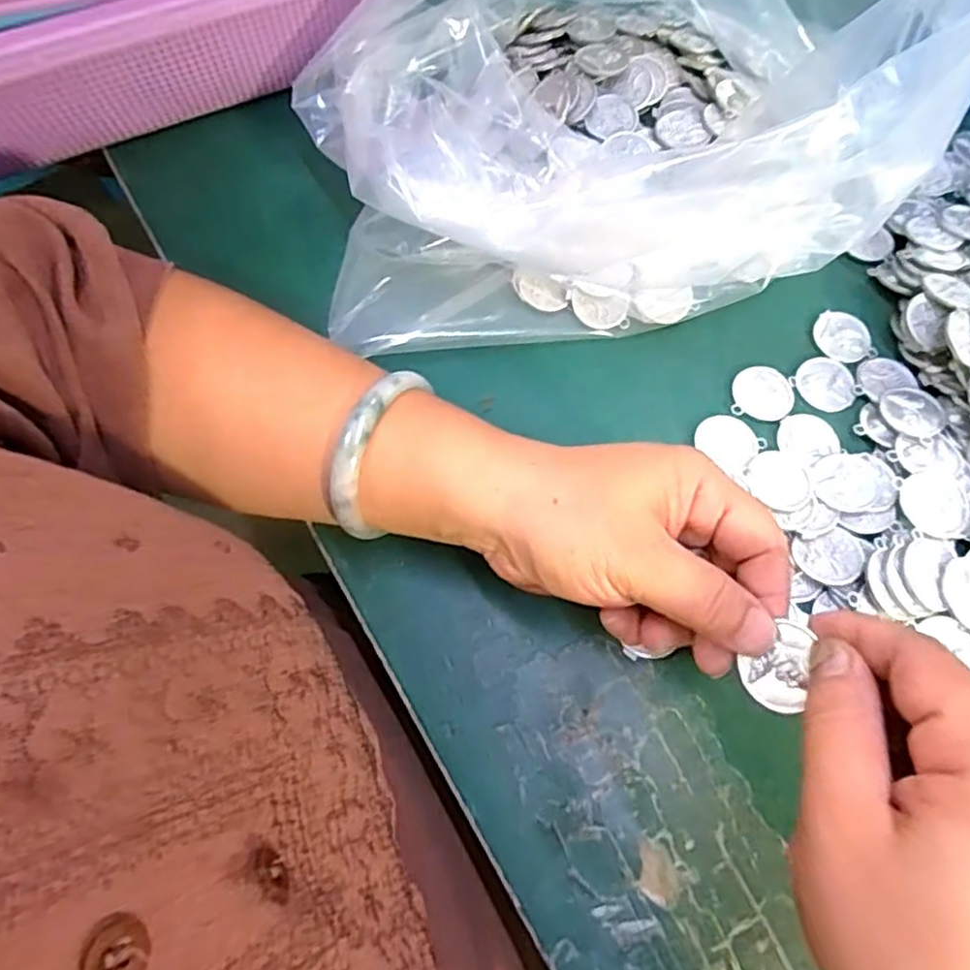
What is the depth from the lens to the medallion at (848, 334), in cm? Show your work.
Edges: (812, 338), (871, 338)
Physical size across the view: about 3.1 cm
Apparent size = 871 - 812 = 59 px
Focal length: about 680 px
Distance = focal length * physical size / apparent size = 680 * 3.1 / 59 = 35.7 cm
